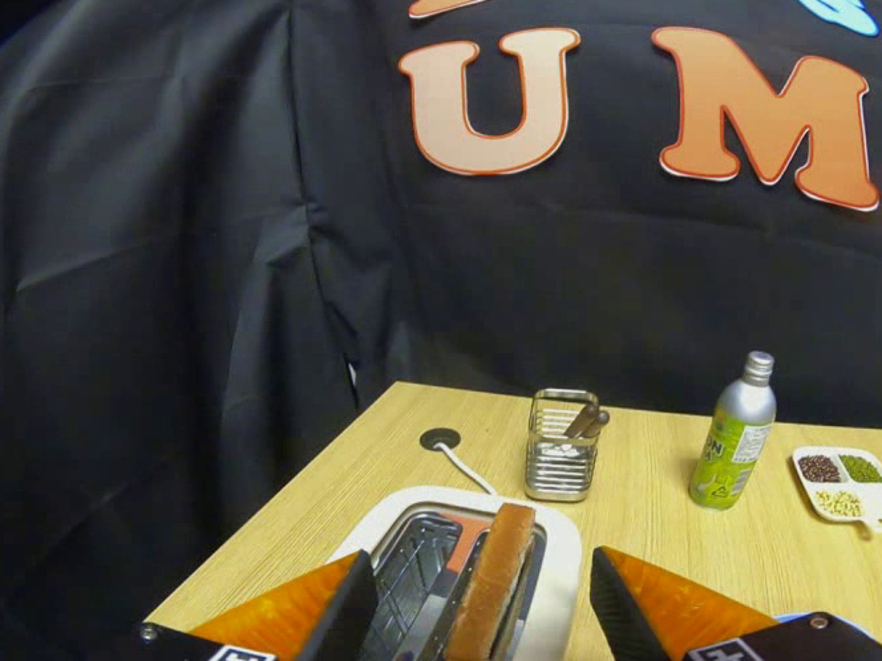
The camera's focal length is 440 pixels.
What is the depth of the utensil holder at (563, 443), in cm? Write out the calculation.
Physical span ≈ 7.0 cm
Edge pixels: (529, 443), (597, 447)
Span in pixels = sqrt((597 - 529)^2 + (447 - 443)^2) = 68 px
Depth = focal length * physical span / span in pixels = 440 * 7.0 / 68 = 45.3 cm
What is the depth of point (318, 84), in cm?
61.4
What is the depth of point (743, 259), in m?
0.555
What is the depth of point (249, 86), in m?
0.520
